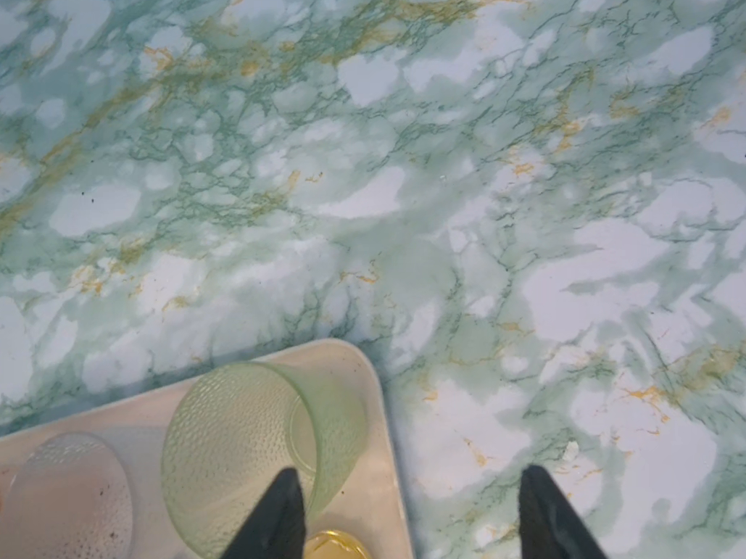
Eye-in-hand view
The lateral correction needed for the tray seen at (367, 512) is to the left.
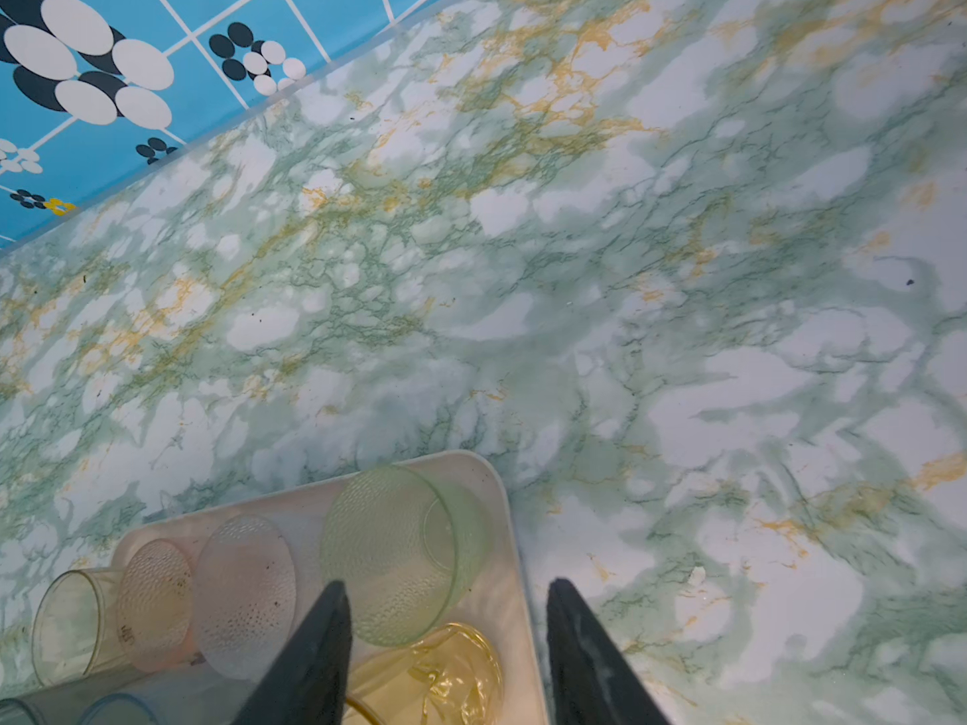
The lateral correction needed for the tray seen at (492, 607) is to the right.
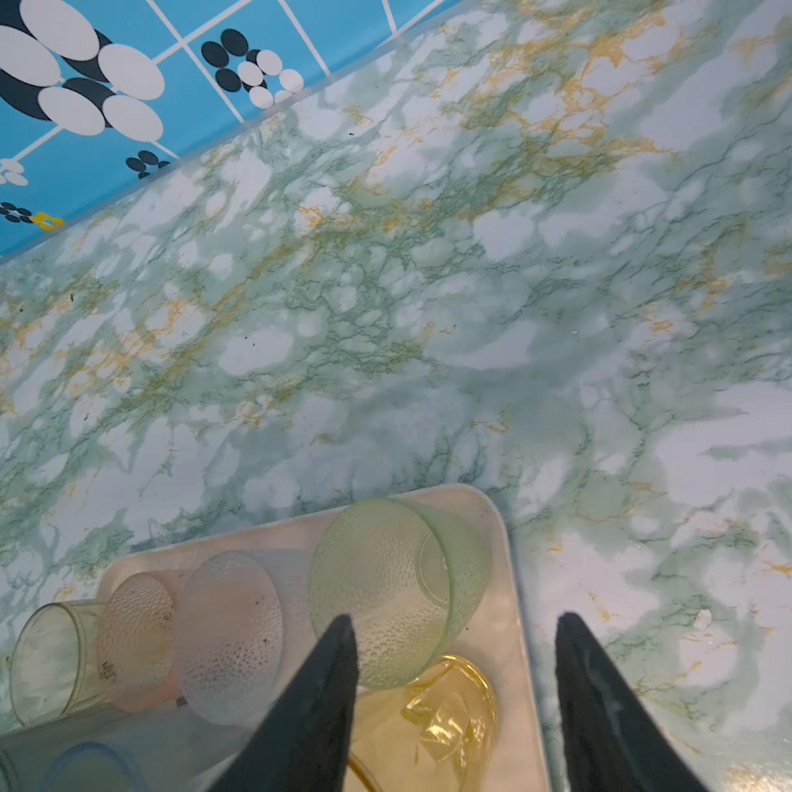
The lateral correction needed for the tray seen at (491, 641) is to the right.
